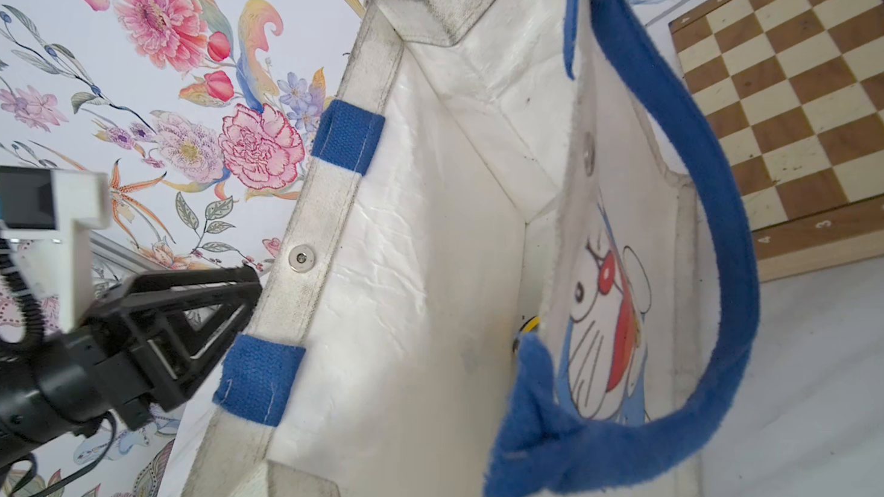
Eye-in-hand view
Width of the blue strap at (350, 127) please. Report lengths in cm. 3.6
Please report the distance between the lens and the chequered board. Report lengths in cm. 24.1
